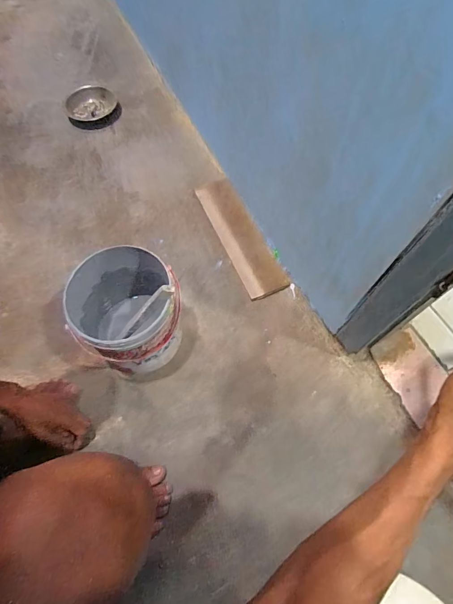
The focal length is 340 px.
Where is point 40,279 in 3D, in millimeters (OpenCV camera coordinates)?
(-425, -51, 781)

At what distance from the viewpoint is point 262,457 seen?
63.1 centimetres

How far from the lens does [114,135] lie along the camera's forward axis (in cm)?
101.2

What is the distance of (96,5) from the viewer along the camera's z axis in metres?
1.376

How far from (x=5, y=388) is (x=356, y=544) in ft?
1.815

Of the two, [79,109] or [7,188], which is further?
[79,109]

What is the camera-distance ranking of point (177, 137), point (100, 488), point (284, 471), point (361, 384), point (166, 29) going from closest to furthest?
point (100, 488) → point (284, 471) → point (361, 384) → point (177, 137) → point (166, 29)

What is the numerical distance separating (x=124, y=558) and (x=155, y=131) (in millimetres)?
1057

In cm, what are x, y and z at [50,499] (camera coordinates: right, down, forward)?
(-10.6, 11.9, 20.6)

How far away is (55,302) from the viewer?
75.2 cm

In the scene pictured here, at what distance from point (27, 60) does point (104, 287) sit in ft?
3.569

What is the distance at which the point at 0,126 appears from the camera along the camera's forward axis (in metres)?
1.020

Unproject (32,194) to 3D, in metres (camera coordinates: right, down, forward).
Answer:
(-0.510, -0.284, 0.902)

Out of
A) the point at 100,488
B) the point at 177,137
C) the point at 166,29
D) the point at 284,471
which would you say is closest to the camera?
the point at 100,488

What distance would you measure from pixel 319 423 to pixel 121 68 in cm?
127.6

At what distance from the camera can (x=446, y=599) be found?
53.5cm

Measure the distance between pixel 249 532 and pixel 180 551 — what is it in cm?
11.6

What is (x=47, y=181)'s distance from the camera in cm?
92.8

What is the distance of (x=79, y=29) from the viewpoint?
127.7cm

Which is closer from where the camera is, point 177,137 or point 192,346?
point 192,346

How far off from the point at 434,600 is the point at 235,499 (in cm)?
33.9

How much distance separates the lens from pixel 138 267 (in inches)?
25.81

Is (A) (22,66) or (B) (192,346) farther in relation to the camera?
(A) (22,66)
